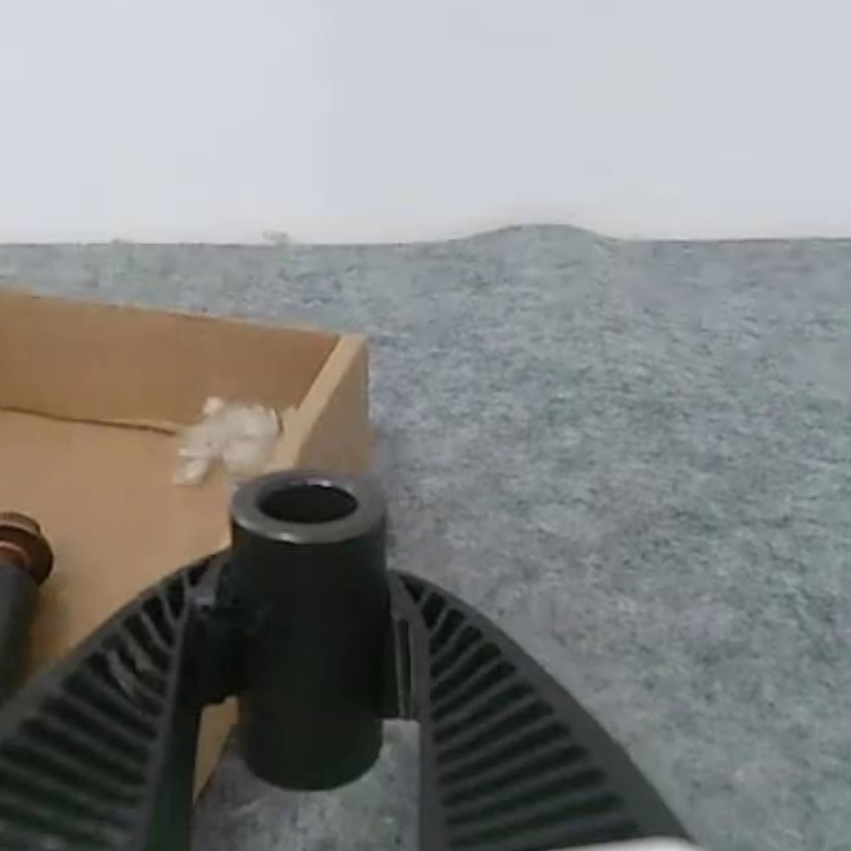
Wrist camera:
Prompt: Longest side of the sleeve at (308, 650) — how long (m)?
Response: 0.038 m

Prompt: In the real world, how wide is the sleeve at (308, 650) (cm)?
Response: 1.7 cm

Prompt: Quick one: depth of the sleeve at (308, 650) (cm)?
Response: 11.0 cm

